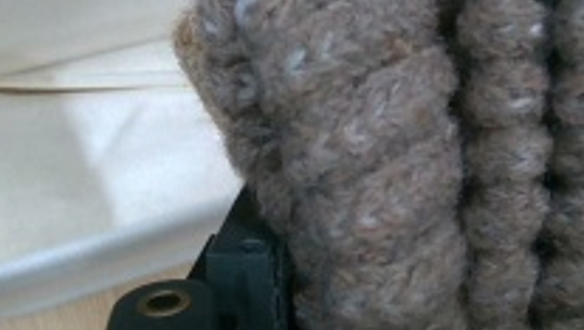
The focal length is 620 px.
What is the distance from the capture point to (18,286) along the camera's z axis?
0.683 feet

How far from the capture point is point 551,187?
0.073m

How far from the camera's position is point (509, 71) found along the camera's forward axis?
0.225 ft

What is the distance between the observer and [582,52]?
0.067m

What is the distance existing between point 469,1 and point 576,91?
1.6 centimetres

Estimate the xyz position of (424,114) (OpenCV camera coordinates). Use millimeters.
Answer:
(15, -6, 69)

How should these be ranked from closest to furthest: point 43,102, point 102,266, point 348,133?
point 348,133
point 102,266
point 43,102

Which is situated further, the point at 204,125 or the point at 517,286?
the point at 204,125

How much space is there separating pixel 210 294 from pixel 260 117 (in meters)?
0.022

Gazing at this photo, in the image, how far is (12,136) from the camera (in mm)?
287

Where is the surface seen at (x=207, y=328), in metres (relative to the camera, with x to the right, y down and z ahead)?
(-0.009, 0.017, 0.067)

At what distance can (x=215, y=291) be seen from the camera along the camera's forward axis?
77 millimetres

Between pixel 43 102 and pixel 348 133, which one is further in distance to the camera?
pixel 43 102

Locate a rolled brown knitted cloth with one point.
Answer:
(435, 159)

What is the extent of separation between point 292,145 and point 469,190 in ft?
0.074

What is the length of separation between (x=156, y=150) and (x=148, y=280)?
60 millimetres

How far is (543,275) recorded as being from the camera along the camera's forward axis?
0.074 metres

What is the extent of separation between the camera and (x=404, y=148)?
2.73 inches
